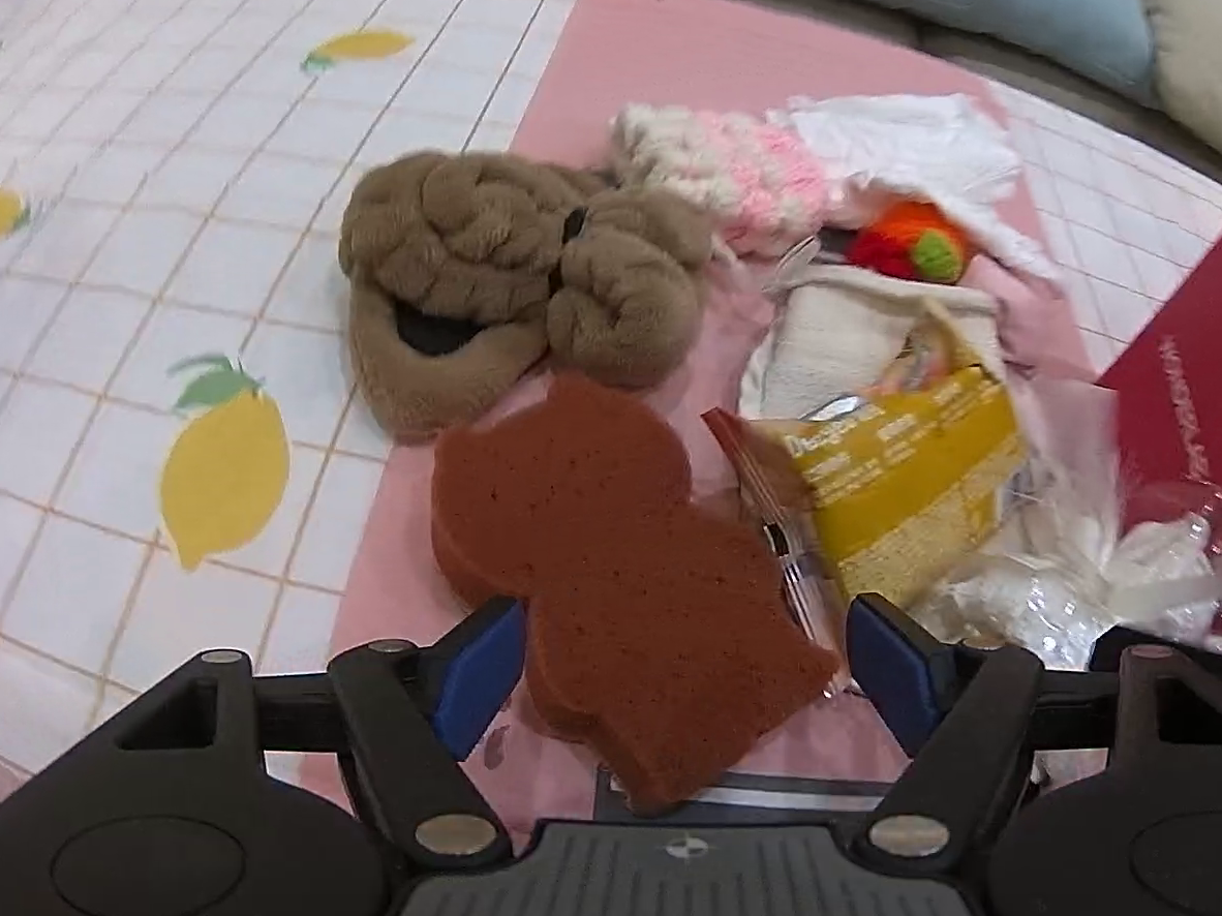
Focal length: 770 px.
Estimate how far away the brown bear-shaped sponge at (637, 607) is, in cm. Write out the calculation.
Physical size ≈ 11.0 cm
Endpoints: (507, 417), (741, 757)
Apparent size = √((741 - 507)² + (757 - 417)²) = 413 px
Distance = focal length × physical size / apparent size = 770 × 11.0 / 413 = 20.5 cm
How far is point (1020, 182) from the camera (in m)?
0.419
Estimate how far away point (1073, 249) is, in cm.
39.3
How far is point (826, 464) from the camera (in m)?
0.203
